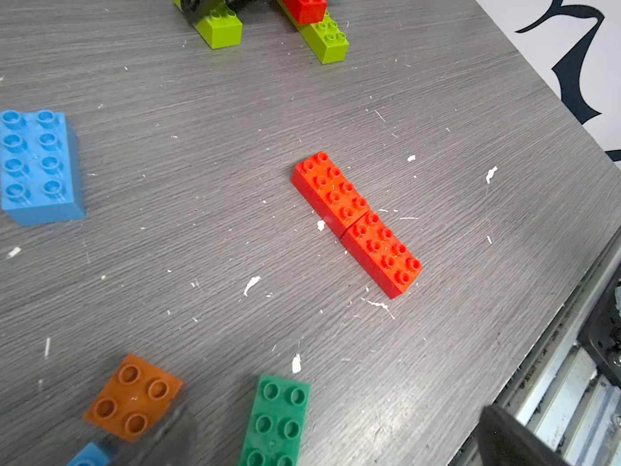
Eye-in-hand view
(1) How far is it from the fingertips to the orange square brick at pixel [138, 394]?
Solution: around 0.115 metres
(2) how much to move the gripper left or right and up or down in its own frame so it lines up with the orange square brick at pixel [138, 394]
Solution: left by 0.099 metres, down by 0.040 metres
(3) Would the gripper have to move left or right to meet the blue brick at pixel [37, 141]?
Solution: left
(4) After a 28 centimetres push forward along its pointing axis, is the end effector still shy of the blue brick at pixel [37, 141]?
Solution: no
